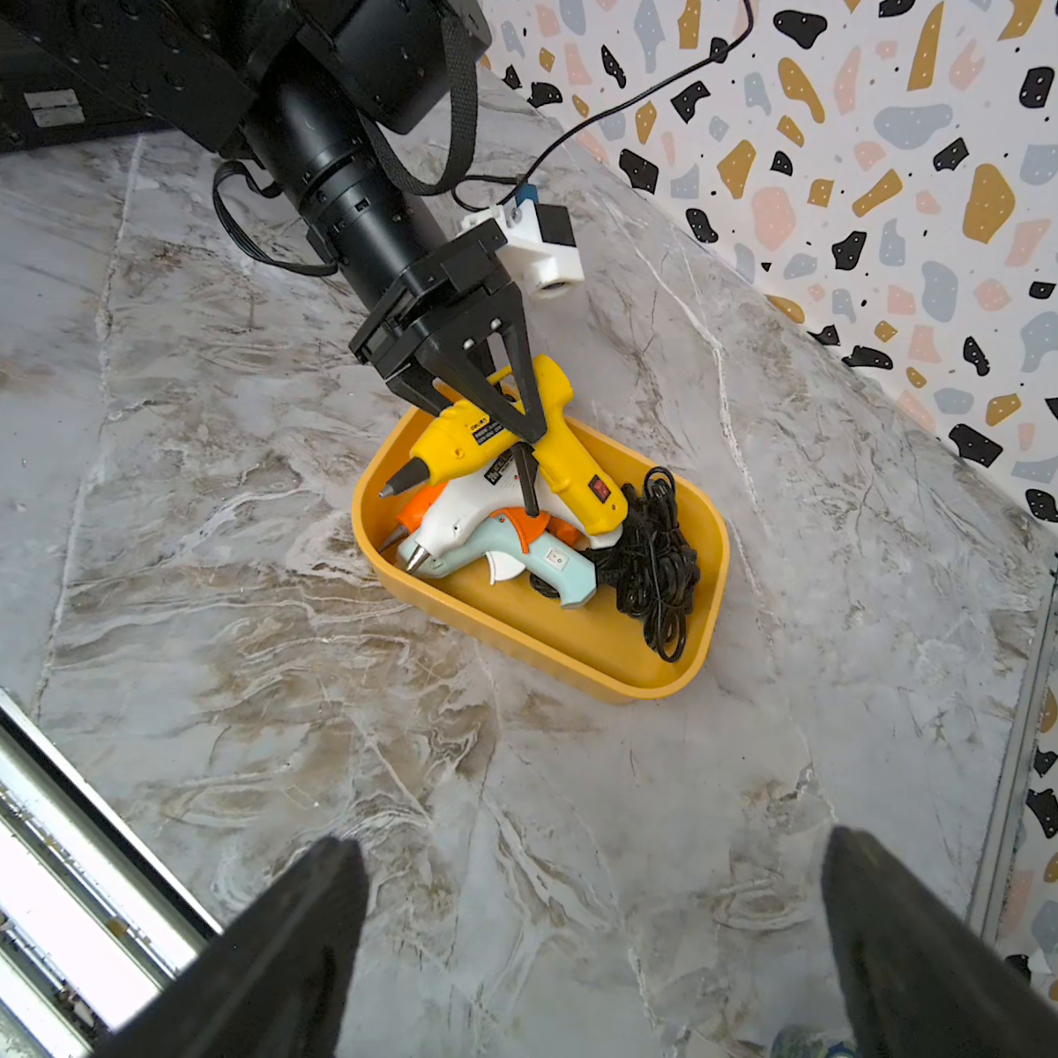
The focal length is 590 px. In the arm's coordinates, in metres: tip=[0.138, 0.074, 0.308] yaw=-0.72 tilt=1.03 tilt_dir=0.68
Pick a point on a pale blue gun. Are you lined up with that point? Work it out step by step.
Pale blue gun: at (544, 562)
Going straight down, the gripper lands at: (458, 893)
Error right in the picture ≈ 0.030 m
Error up in the picture ≈ 0.175 m
Picture right, in the arm's axes = (cos(yaw), sin(yaw)) = (cos(-0.72), sin(-0.72)) = (0.752, -0.659)
Picture up, in the arm's axes = (-sin(yaw), cos(yaw)) = (0.659, 0.752)
Move = error right × picture right + error up × picture up = 0.030 × (0.752, -0.659) + 0.175 × (0.659, 0.752) = (0.138, 0.112) m
Target = tip + move = (0.138, 0.074) + (0.138, 0.112) = (0.276, 0.186) m
Distance to move = √(0.138² + 0.112²) = 0.178 m
Lined up (within 0.02 m)? 0.178 ≥ 0.02, so no
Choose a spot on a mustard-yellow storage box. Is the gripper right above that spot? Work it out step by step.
Mustard-yellow storage box: at (544, 659)
Going straight down, the gripper lands at: (458, 893)
Error right in the picture ≈ 0.037 m
Error up in the picture ≈ 0.122 m
Picture right, in the arm's axes = (cos(yaw), sin(yaw)) = (cos(-0.72), sin(-0.72)) = (0.752, -0.659)
Picture up, in the arm's axes = (-sin(yaw), cos(yaw)) = (0.659, 0.752)
Move = error right × picture right + error up × picture up = 0.037 × (0.752, -0.659) + 0.122 × (0.659, 0.752) = (0.108, 0.067) m
Target = tip + move = (0.138, 0.074) + (0.108, 0.067) = (0.246, 0.141) m
Distance to move = √(0.108² + 0.067²) = 0.127 m
Lined up (within 0.02 m)? 0.127 ≥ 0.02, so no
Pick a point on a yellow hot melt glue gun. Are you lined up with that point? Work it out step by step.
Yellow hot melt glue gun: at (487, 441)
Going straight down, the gripper lands at: (458, 893)
Error right in the picture ≈ -0.019 m (measured in the arm's xy plane; from this camera angle, the point appears right of the landing spot)
Error up in the picture ≈ 0.210 m
Picture right, in the arm's axes = (cos(yaw), sin(yaw)) = (cos(-0.72), sin(-0.72)) = (0.752, -0.659)
Picture up, in the arm's axes = (-sin(yaw), cos(yaw)) = (0.659, 0.752)
Move = error right × picture right + error up × picture up = -0.019 × (0.752, -0.659) + 0.210 × (0.659, 0.752) = (0.124, 0.170) m
Target = tip + move = (0.138, 0.074) + (0.124, 0.170) = (0.262, 0.244) m
Distance to move = √(0.124² + 0.170²) = 0.210 m
Lined up (within 0.02 m)? 0.210 ≥ 0.02, so no
